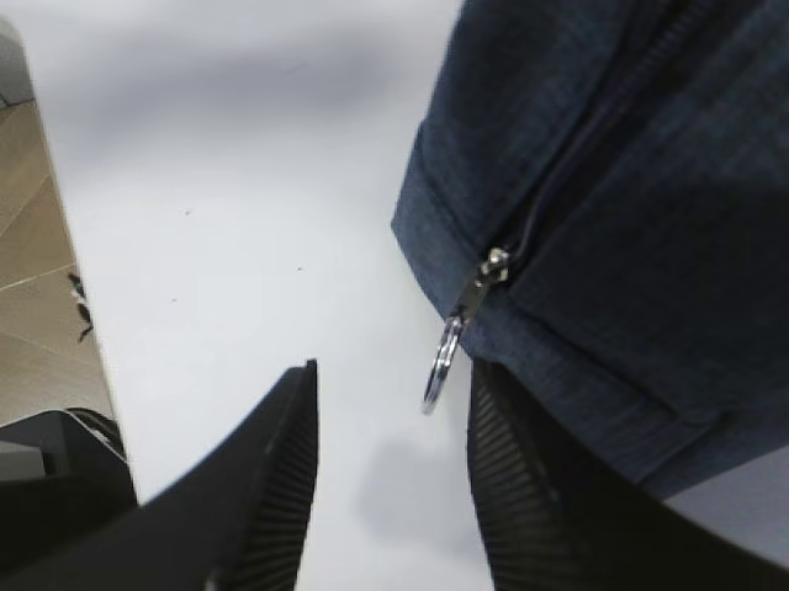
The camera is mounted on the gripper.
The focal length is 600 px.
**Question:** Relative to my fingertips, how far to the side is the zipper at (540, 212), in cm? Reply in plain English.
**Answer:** In the left-right direction, the zipper at (540, 212) is displaced from the claw by 2.8 cm right.

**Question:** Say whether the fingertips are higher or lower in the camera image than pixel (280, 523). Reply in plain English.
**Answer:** The fingertips are higher in the camera image.

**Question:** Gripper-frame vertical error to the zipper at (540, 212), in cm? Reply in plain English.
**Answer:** The up/down move of the end effector in its own frame that lines it up with the zipper at (540, 212) is 3.7 cm up.

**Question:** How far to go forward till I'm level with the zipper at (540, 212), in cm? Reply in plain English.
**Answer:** Projected onto the approach axis, the distance from the fingertips to the zipper at (540, 212) comes to 0.6 cm.

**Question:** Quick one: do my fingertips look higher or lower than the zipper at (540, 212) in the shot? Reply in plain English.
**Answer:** The fingertips are lower in the shot.

